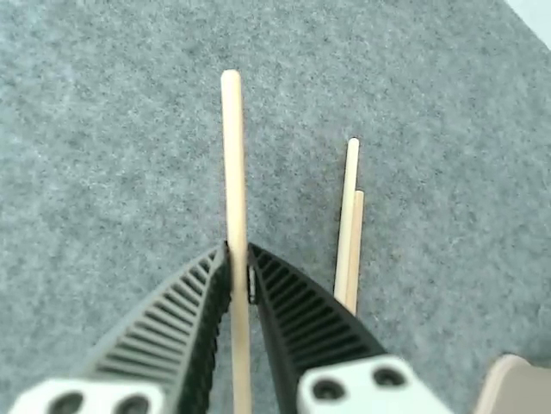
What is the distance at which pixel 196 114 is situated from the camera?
17.7 centimetres

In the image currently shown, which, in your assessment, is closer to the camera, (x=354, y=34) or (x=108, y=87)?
(x=108, y=87)

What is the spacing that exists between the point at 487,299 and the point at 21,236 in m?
0.22

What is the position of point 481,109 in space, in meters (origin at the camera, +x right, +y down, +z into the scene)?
(0.128, -0.060, 0.240)

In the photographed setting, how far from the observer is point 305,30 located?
20.8 cm

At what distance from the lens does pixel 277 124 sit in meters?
0.19

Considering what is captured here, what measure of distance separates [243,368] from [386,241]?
9.9cm

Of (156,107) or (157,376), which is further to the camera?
(156,107)

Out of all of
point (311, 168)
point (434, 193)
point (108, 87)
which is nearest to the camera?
point (108, 87)

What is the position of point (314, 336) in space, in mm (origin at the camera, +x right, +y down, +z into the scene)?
(9, 29, 89)

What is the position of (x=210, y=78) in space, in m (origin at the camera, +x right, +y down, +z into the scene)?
(-0.030, -0.061, 0.183)

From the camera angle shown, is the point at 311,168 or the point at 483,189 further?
the point at 483,189

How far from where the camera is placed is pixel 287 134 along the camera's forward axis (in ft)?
0.62

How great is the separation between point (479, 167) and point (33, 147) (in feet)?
0.75

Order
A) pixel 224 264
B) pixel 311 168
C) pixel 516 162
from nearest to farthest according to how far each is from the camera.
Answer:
pixel 224 264
pixel 311 168
pixel 516 162

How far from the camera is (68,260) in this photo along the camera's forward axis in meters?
0.15

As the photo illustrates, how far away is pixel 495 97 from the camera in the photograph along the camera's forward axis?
24.6 centimetres

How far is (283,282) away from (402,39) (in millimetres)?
185

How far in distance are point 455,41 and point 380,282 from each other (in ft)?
0.53

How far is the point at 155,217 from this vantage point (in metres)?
0.16

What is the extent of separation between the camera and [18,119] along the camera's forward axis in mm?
152

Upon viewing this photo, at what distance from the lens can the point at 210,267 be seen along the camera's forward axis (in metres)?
0.12

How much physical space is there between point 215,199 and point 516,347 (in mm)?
181
